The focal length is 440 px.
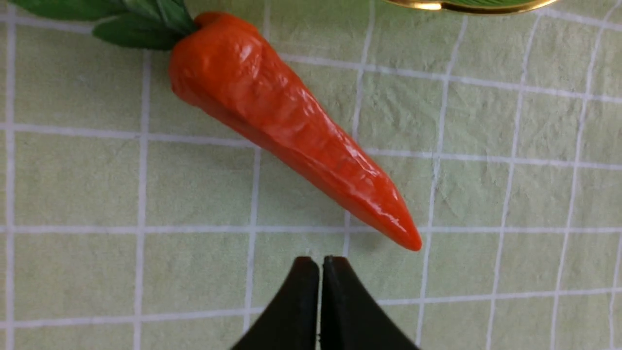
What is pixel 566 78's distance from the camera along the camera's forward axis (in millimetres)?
251

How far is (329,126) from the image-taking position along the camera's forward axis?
0.18 metres

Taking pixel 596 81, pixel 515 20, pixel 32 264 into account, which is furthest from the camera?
pixel 596 81

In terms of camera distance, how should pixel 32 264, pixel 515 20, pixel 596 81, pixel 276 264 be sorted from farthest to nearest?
pixel 596 81, pixel 515 20, pixel 276 264, pixel 32 264

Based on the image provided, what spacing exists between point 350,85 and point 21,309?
170mm

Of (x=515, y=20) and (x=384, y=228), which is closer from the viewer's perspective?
(x=384, y=228)

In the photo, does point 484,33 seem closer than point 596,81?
Yes

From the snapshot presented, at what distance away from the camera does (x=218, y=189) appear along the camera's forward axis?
7.74 inches

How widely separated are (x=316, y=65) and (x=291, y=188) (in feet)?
0.19

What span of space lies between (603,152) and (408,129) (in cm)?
13.6

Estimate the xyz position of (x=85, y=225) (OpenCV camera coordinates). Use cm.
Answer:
(-9.3, 1.9, 18.1)

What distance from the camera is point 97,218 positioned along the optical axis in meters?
0.18

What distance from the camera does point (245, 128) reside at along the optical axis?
0.561 feet

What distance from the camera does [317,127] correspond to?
177 millimetres

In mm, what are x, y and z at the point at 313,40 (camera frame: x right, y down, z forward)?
(0, -64, 200)

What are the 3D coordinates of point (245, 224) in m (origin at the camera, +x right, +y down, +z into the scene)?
(-0.031, 0.021, 0.203)

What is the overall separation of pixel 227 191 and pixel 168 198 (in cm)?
2.5

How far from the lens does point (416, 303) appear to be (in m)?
0.24

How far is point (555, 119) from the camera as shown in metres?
0.25

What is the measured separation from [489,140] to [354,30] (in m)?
0.10

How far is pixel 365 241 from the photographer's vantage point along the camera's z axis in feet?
0.74
